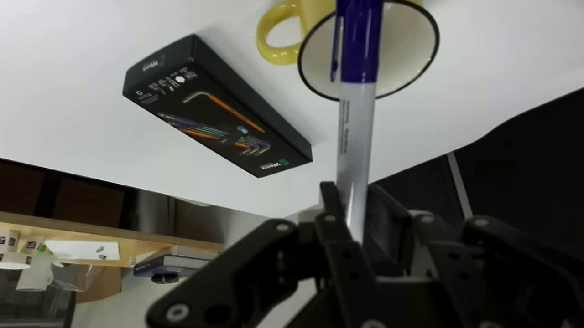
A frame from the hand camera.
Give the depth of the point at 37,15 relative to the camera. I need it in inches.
11.4 inches or so.
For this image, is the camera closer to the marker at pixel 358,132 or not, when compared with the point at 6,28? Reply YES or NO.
YES.
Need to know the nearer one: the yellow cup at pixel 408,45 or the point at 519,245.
The point at 519,245.
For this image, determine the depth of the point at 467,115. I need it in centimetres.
Depth: 45.6 centimetres.
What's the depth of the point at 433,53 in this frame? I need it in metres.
Looks like 0.234 metres.
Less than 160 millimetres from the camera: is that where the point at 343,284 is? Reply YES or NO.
YES.
